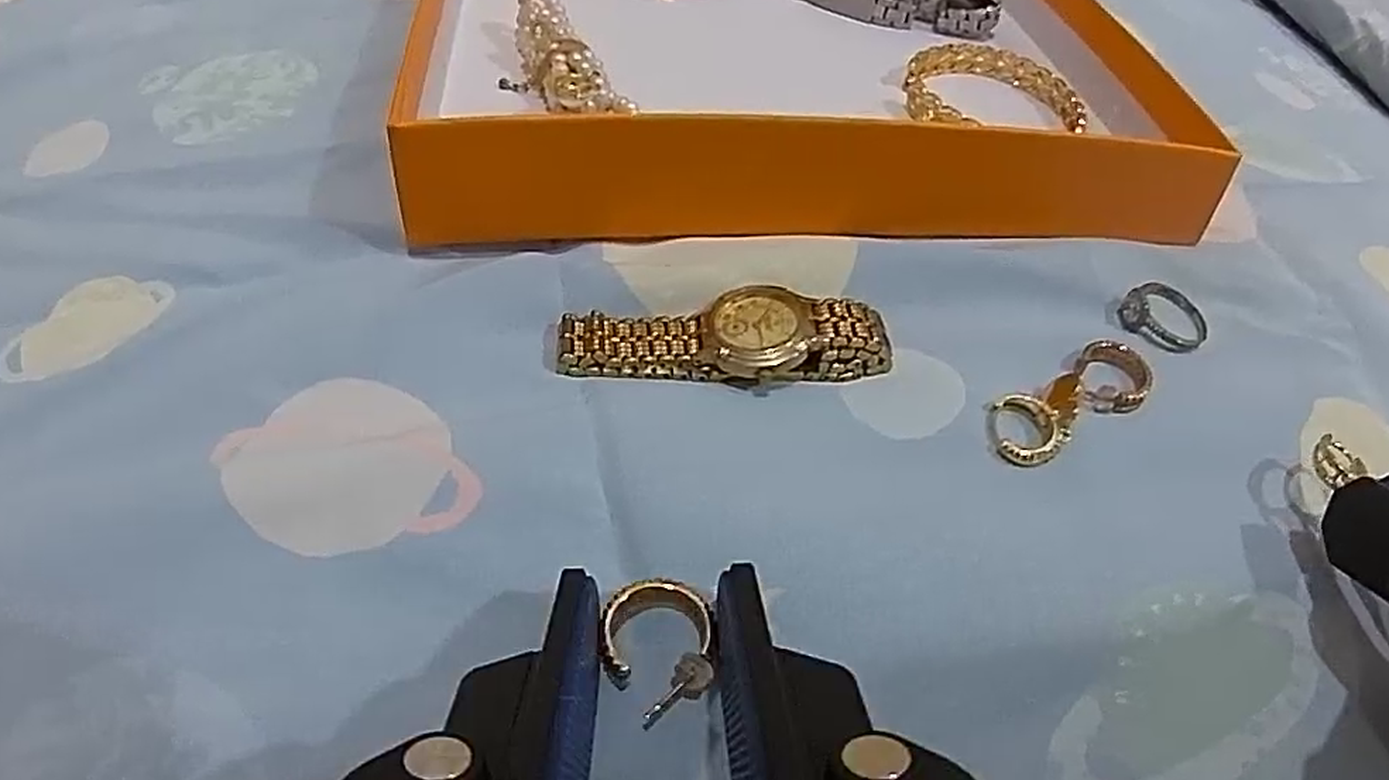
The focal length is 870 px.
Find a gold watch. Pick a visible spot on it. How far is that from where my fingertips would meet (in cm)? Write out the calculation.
Where the fingertips would meet: pixel (652, 593), depth ≈ 13.1 cm
Gold watch: pixel (760, 333), depth ≈ 16.5 cm
Forward = object depth - fingertip depth = 16.5 - 13.1 = 3.4 cm
Right of the fingertips ≈ 2.1 cm
Down from the fingertips ≈ -4.1 cm
Total distance = sqrt(forward^2 + right^2 + down^2) = sqrt(3.4^2 + 2.1^2 + (-4.1)^2) = 5.7 cm
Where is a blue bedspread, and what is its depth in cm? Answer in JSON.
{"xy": [92, 473], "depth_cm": 14.0}
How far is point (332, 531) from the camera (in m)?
0.137
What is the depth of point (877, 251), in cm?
18.5
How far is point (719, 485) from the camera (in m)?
0.148
